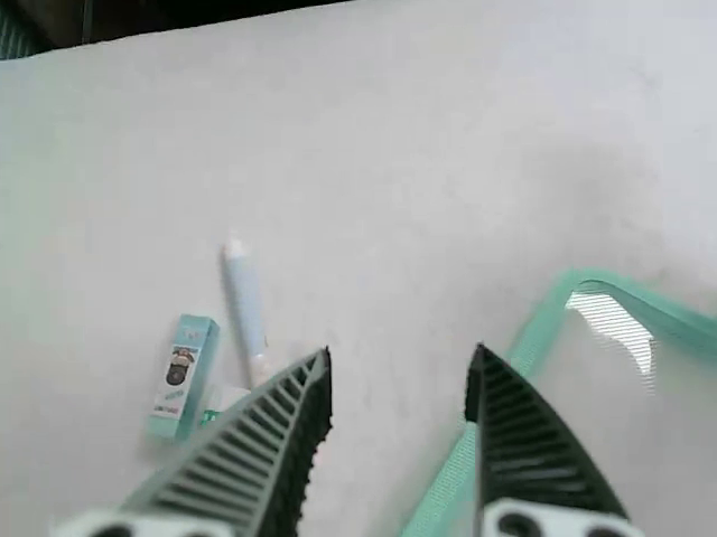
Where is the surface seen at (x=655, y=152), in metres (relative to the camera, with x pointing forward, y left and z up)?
(0.310, -0.180, 0.072)

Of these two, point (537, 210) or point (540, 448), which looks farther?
point (537, 210)

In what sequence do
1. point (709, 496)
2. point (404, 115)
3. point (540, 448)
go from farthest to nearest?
point (404, 115)
point (709, 496)
point (540, 448)

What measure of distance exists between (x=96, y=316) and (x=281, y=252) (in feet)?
0.347

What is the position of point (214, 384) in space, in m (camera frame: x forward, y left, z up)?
(0.257, 0.074, -0.058)

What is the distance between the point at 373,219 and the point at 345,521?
16.0 centimetres

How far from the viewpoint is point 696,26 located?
358 mm

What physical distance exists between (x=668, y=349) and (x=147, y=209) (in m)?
0.299

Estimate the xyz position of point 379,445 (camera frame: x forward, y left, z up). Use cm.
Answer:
(24.0, -0.9, -8.3)

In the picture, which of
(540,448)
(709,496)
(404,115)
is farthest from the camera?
(404,115)

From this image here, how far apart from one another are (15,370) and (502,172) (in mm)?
293

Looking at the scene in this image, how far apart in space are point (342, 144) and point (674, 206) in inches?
7.88

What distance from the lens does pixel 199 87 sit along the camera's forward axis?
35.4 centimetres

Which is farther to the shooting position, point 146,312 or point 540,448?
point 146,312

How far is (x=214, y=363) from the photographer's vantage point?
0.263m

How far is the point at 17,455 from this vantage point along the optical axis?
246 mm

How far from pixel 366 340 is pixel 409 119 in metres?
0.154

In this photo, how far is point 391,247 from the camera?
0.289m

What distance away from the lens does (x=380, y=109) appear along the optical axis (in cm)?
33.7

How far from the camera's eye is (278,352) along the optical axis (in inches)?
10.39

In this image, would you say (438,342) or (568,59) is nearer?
(438,342)

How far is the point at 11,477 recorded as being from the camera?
241 mm

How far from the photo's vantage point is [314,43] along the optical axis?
1.209ft
